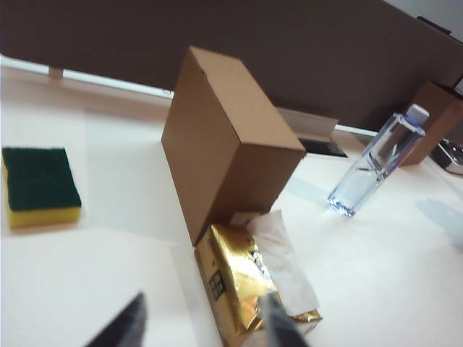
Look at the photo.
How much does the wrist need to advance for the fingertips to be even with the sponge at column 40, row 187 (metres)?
0.254 metres or so.

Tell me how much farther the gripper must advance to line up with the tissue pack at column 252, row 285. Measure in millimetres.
Still 186 millimetres.

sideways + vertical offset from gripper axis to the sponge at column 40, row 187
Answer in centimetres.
In gripper coordinates, pointing the fingers straight at the sponge at column 40, row 187 calls for a shift of 21.6 centimetres to the left and 11.5 centimetres down.

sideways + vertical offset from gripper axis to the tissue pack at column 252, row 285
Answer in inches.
Move 0.9 inches to the right and 7.7 inches down.

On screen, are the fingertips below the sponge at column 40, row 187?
Yes.

